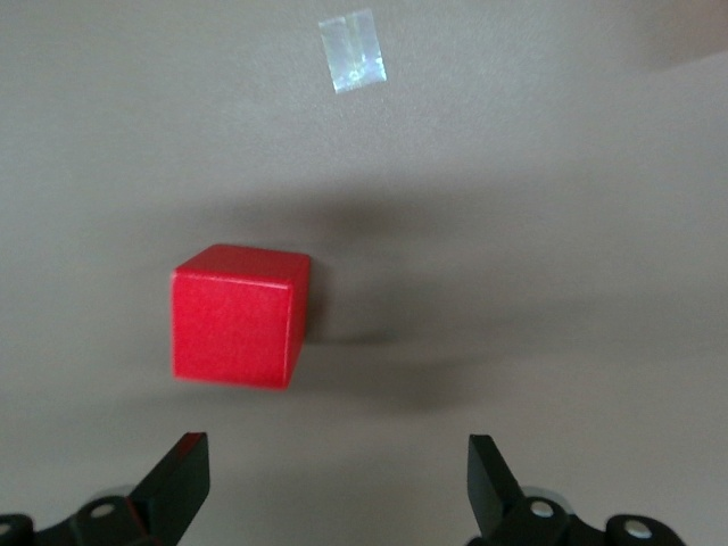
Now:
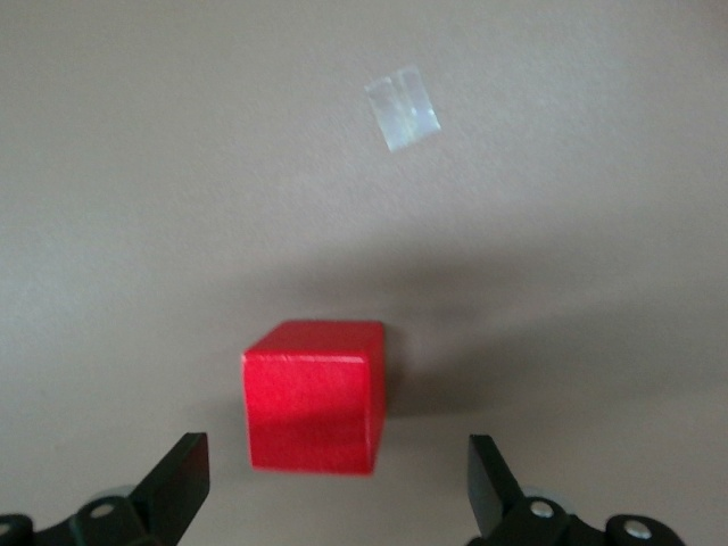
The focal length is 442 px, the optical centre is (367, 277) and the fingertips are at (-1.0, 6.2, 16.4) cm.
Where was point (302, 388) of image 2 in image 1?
[228, 308]
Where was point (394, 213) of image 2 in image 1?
[332, 154]
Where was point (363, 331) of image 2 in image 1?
[291, 262]
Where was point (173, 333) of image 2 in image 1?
[99, 244]
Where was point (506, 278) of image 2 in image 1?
[434, 226]
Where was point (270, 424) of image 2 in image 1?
[194, 338]
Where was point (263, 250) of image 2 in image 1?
[199, 172]
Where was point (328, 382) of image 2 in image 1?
[253, 304]
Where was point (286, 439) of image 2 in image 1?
[208, 352]
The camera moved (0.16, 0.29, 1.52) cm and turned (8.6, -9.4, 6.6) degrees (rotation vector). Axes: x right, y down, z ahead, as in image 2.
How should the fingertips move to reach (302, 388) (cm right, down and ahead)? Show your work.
In image 1: (228, 308)
Lens distortion: small
With the camera's turn undone = (228, 308) rotated by (-8.6, 9.4, -6.6) degrees = (310, 385)
Disparity in x = 310 − 302 = 8 px, too small to triangulate
Depth ≈ 15.5 cm
Right of the camera = (x − centre x) × depth ÷ focal length = (302 − 367) × 15.5 ÷ 442 = -2.3 cm
Down from the camera = (y − centre y) × depth ÷ focal length = (388 − 277) × 15.5 ÷ 442 = 3.9 cm
Offset = (right, down, depth) − fingertips = (-2.3, 3.9, 15.5) − (-1.0, 6.2, 16.4) = (-1.3, -2.3, -0.9) cm
Is that point where the fingertips would close? no
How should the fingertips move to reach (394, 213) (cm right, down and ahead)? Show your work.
In image 1: (332, 154)
Lens distortion: small
With the camera's turn undone = (332, 154) rotated by (-8.6, 9.4, -6.6) degrees = (395, 224)
Disparity in y = 224 − 213 = 11 px
Pixels from centre = 224 − 277 = -53 px
Depth = (focal length × move down − pixels from centre × move ahead) ÷ disparity = (442 × 0.29 − (-53) × 1.52) ÷ 11 = (128.18 − (-80.56)) ÷ 11 = 208.74 ÷ 11 = 19.0 cm
Right of the camera = (x − centre x) × depth ÷ focal length = (394 − 367) × 19.0 ÷ 442 = 1.2 cm
Down from the camera = (y − centre y) × depth ÷ focal length = (213 − 277) × 19.0 ÷ 442 = -2.8 cm
Offset = (right, down, depth) − fingertips = (1.2, -2.8, 19.0) − (-1.0, 6.2, 16.4) = (2.2, -9.0, 2.6) cm
Is that point where the fingertips would close? no
